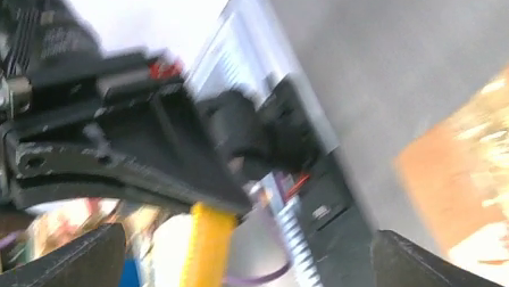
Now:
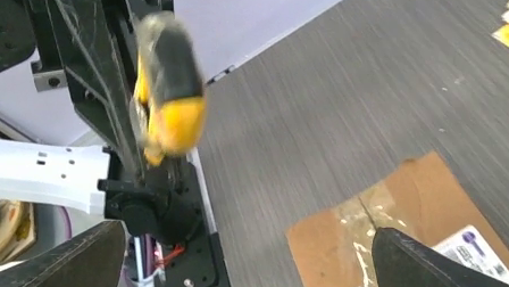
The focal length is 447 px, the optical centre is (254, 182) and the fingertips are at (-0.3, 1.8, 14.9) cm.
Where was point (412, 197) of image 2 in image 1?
out of view
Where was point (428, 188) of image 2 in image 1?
out of view
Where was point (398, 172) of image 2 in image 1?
out of view
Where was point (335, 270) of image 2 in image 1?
[462, 202]
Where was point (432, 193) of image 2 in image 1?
out of view
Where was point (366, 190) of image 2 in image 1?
[485, 88]
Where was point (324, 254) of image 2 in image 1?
[445, 184]
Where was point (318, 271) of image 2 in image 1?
[441, 206]
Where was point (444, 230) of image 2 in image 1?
out of view
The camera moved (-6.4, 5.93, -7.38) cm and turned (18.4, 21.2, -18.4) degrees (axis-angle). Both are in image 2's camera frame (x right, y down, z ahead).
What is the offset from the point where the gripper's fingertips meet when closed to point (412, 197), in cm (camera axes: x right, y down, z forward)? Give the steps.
Match in image 1: out of view, so can't triangulate
Depth by eye ≈ 35.6 cm
Right of the camera = (x - centre x) * depth / focal length = (412 - 254) * 35.6 / 447 = 12.6 cm
Down from the camera = (y - centre y) * depth / focal length = (197 - 182) * 35.6 / 447 = 1.2 cm
Offset = (right, down, depth) - fingertips = (12.6, 1.2, 35.6) - (-0.3, 1.8, 14.9) = (12.9, -0.6, 20.7) cm
Would the fingertips close on that exact spot? no
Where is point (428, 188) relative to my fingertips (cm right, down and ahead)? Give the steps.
Match in image 1: out of view, so can't triangulate
Depth by eye ≈ 35.4 cm
Right of the camera = (x - centre x) * depth / focal length = (428 - 254) * 35.4 / 447 = 13.8 cm
Down from the camera = (y - centre y) * depth / focal length = (188 - 182) * 35.4 / 447 = 0.5 cm
Offset = (right, down, depth) - fingertips = (13.8, 0.5, 35.4) - (-0.3, 1.8, 14.9) = (14.1, -1.3, 20.5) cm
Would the fingertips close on that exact spot? no
